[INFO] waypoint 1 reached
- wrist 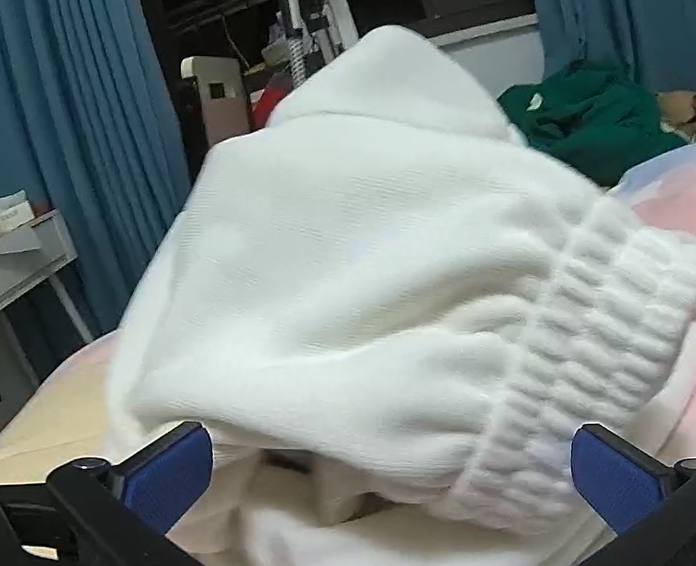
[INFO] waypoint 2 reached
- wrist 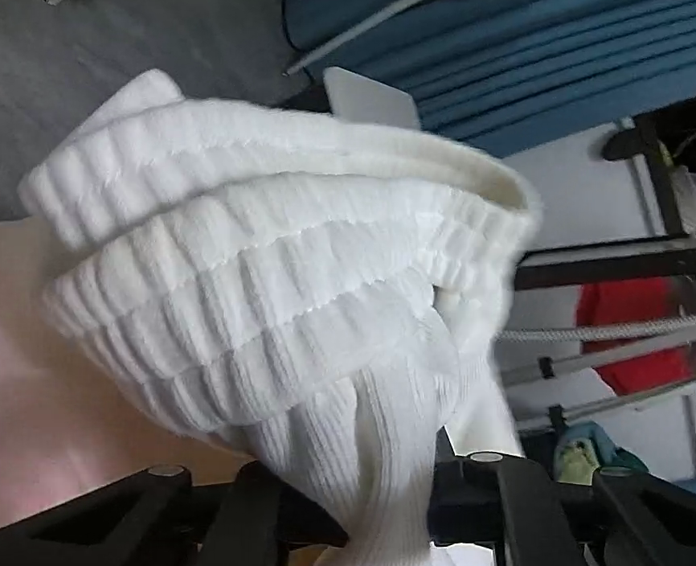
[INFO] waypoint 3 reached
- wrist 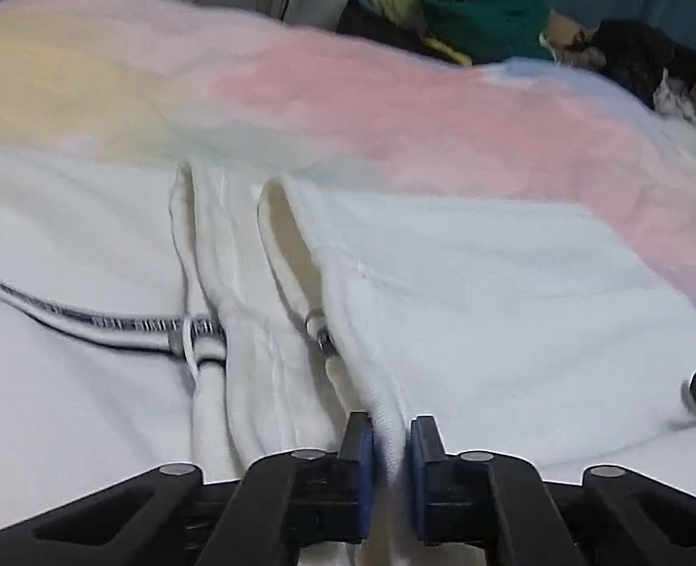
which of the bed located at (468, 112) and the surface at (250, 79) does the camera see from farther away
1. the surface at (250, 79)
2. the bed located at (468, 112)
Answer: 2
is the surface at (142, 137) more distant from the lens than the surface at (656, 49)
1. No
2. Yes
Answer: 1
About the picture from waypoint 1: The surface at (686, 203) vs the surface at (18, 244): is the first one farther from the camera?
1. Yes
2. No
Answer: 2
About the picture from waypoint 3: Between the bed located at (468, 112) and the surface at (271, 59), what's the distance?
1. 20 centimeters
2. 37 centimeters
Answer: 1
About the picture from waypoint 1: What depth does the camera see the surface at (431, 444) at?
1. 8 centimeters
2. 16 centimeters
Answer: 2
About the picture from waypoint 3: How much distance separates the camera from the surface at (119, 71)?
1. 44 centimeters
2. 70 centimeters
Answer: 1
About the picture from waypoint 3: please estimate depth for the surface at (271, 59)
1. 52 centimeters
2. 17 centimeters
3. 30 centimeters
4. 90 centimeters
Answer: 1
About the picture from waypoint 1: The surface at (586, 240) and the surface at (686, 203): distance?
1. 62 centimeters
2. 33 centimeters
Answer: 2
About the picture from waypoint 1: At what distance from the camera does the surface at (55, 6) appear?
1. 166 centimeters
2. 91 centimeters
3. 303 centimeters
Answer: 1
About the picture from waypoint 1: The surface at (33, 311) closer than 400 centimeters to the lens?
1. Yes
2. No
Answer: 1
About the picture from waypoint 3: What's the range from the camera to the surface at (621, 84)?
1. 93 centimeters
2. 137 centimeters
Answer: 2
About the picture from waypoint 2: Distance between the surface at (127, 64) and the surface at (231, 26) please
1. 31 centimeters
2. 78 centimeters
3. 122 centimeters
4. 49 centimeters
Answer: 4
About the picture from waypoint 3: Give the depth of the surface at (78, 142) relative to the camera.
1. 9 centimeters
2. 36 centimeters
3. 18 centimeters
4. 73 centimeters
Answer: 2
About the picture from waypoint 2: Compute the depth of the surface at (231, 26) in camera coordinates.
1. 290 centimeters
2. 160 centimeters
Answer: 2
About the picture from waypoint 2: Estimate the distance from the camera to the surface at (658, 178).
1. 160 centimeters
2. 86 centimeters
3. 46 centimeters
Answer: 1
